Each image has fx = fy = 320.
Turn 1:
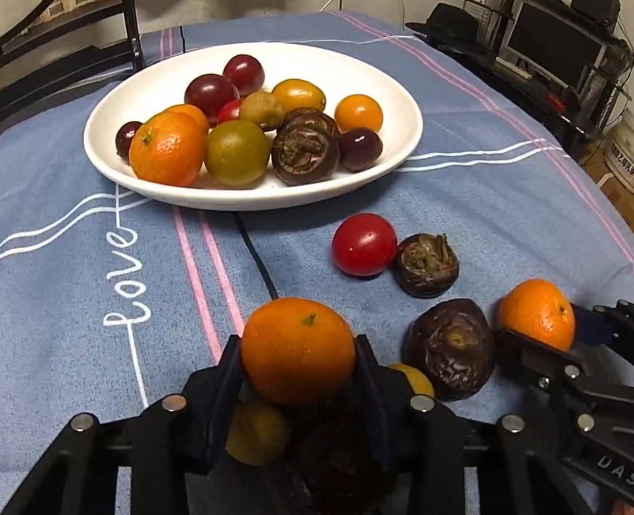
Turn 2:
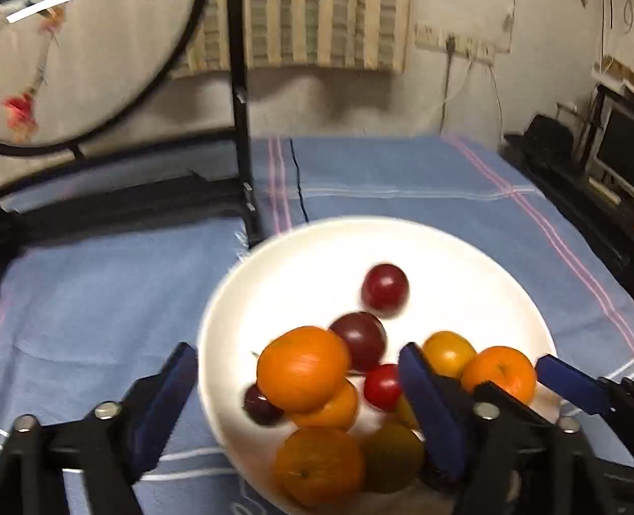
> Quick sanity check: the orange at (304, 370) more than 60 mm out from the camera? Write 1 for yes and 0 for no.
1
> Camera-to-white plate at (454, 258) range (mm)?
265 mm
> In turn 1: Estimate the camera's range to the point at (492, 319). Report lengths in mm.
151 mm
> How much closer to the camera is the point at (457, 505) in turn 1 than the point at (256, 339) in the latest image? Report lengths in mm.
167 mm
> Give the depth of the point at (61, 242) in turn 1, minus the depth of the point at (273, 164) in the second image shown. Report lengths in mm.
-279 mm
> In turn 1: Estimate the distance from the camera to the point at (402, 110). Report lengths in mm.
223 mm
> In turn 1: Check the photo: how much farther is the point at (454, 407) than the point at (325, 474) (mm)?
34 mm
